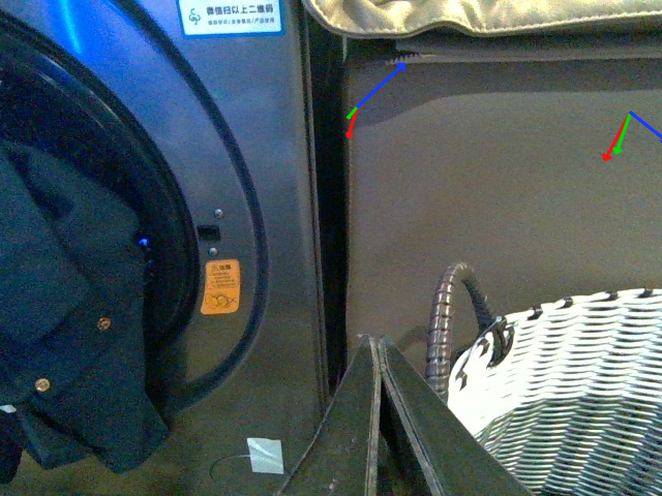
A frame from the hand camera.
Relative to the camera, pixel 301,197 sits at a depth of 327 millimeters.
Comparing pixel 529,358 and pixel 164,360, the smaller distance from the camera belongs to pixel 529,358.
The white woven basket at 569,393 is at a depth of 397 millimeters.
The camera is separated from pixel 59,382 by 333 millimeters.
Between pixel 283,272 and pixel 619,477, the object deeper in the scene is pixel 619,477.
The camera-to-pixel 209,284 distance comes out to 384 millimeters.
